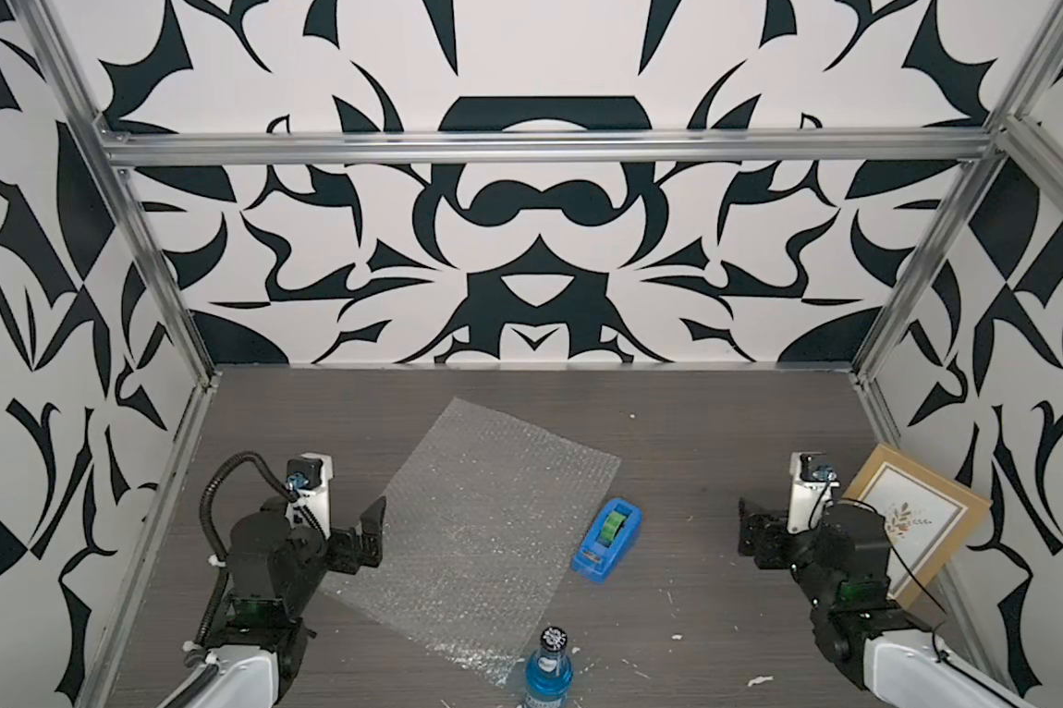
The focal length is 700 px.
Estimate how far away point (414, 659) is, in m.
0.903
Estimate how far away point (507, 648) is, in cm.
90.2
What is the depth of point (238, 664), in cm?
59.5
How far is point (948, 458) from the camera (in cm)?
103.4
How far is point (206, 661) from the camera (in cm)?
56.7
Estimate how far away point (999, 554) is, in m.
0.951
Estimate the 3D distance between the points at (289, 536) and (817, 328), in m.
0.971
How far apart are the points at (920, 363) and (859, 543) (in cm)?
60.3
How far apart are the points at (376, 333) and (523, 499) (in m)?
0.409
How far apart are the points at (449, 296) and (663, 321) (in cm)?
36.6
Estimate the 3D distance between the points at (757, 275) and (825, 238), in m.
0.112
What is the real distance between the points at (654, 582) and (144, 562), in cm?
74.9
